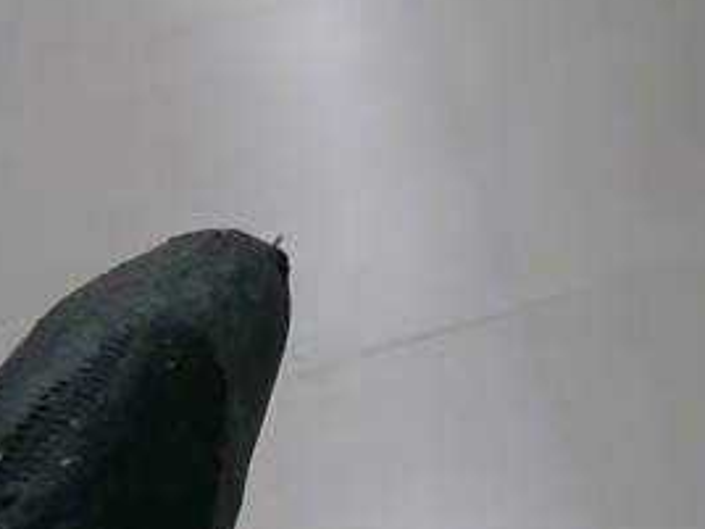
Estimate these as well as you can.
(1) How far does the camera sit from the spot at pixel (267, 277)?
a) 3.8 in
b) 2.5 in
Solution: a
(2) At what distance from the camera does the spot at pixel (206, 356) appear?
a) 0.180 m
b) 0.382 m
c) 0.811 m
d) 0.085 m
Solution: d
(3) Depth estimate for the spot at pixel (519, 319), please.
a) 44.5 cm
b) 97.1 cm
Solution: b
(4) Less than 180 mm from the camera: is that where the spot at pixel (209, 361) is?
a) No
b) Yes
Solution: b
